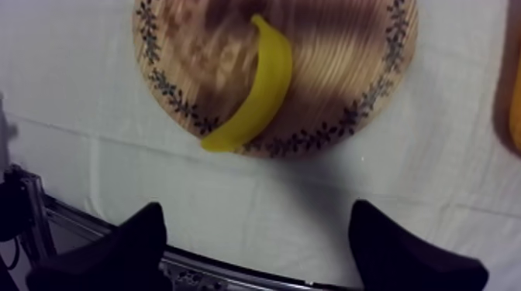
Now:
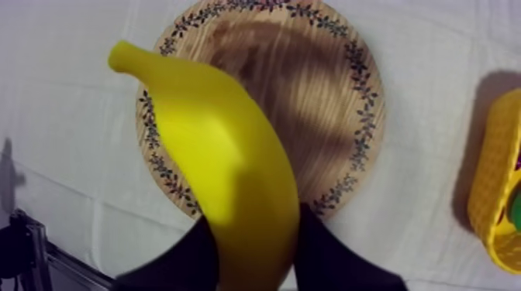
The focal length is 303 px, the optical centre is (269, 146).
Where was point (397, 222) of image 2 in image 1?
[436, 136]
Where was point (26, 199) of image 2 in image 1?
[20, 151]
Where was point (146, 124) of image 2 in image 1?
[144, 38]
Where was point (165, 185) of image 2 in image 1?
[168, 104]
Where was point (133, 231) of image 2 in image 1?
[135, 166]
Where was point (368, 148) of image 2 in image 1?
[402, 47]
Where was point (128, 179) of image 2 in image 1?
[126, 105]
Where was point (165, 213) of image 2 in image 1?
[170, 140]
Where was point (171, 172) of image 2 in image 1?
[175, 88]
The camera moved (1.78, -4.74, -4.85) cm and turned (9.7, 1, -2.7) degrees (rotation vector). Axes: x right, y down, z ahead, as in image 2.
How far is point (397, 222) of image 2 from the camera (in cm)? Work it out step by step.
Same point in image 1: (436, 136)
Lens distortion: too large to triangulate
Depth by eye ≈ 34.5 cm
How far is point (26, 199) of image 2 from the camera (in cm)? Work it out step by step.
Same point in image 1: (20, 151)
Lens distortion: too large to triangulate
Depth by eye ≈ 44.0 cm
